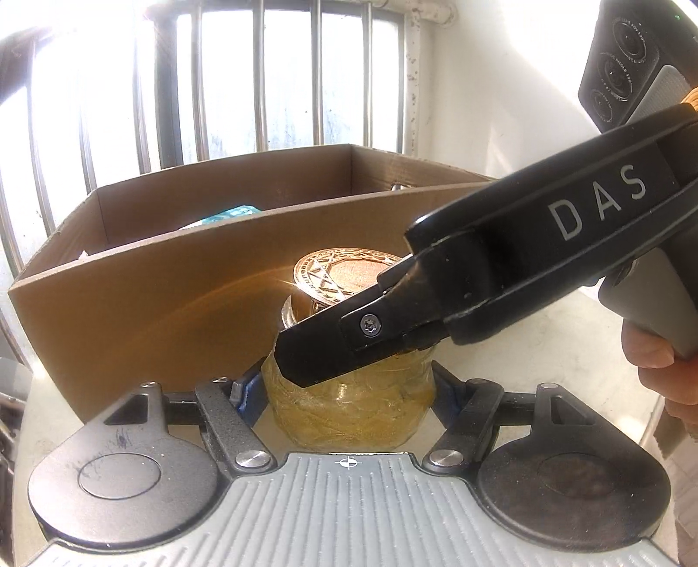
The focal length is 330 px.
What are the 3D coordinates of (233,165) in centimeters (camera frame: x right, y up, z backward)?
(-13.6, 14.5, -34.9)

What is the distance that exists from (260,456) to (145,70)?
2.124ft

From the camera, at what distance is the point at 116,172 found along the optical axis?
0.470 m

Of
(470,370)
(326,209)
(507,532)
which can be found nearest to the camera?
(507,532)

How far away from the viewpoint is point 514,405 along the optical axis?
0.279 feet

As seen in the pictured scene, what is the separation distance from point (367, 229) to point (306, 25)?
627mm

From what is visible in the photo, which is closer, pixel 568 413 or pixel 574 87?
pixel 568 413

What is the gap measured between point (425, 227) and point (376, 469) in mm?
51

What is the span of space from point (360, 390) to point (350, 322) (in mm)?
34

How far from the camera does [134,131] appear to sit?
454mm

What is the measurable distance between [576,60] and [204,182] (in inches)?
27.48

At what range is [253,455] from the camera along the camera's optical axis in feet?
0.211

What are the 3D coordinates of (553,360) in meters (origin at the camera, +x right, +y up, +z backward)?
(0.188, -0.065, -0.251)

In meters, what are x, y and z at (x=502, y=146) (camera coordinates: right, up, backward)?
(0.368, 0.340, -0.664)

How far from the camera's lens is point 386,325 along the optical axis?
0.078 m

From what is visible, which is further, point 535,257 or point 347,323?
point 347,323

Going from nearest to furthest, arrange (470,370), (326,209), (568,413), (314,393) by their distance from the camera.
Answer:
(568,413) → (314,393) → (326,209) → (470,370)

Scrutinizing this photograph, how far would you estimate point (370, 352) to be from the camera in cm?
8.2

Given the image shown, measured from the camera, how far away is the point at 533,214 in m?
0.054

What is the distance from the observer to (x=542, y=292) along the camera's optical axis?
5.6 cm

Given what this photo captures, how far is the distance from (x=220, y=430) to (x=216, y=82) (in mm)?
653

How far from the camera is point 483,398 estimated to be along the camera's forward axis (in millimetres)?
89

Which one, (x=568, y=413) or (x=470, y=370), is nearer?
(x=568, y=413)
